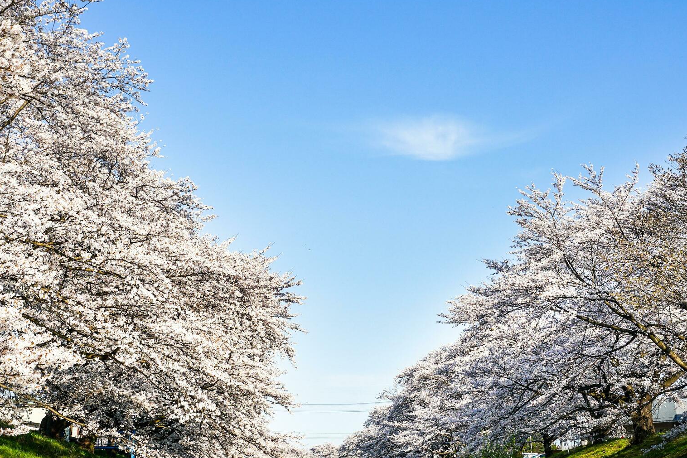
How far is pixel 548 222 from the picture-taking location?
121 ft

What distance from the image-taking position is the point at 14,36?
1209 cm

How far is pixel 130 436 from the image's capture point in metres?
20.6

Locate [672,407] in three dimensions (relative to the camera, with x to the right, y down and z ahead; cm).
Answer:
(2453, 1335, 5977)

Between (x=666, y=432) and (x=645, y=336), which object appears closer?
(x=645, y=336)

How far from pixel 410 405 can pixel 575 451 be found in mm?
30212

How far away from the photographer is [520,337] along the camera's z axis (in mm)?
34387

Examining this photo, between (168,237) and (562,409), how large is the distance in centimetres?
2105

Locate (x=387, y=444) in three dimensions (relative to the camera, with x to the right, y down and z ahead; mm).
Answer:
(4232, 21348, 77495)

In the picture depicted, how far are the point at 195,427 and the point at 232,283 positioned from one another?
567 centimetres

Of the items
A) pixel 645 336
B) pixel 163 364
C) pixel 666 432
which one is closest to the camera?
pixel 163 364

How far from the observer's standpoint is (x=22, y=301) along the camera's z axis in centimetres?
1519

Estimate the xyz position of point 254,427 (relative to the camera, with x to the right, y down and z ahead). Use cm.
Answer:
(-322, 717, 2790)

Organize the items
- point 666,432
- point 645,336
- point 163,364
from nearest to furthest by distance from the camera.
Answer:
point 163,364, point 645,336, point 666,432

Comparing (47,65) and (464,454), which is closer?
(47,65)

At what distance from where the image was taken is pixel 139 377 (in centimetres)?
1928

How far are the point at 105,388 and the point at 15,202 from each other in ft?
22.3

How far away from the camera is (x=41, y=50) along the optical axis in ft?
65.9

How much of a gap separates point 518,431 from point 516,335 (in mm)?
4278

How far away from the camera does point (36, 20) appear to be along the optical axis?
755 inches

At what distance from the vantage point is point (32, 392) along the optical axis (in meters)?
12.5

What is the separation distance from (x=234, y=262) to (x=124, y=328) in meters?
13.0
